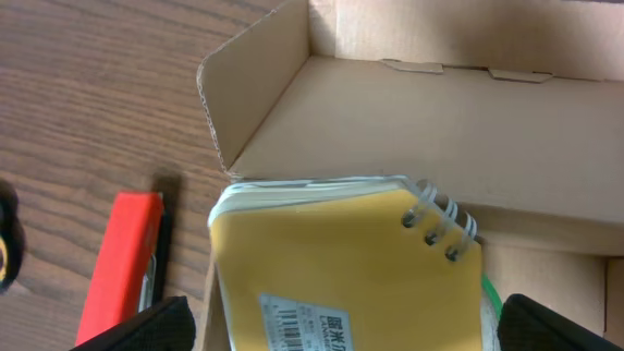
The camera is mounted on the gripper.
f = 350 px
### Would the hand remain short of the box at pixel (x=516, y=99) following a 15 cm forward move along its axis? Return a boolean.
false

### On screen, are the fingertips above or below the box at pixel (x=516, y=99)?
below

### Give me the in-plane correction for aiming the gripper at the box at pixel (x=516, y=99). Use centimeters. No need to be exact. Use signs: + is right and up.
9, 4

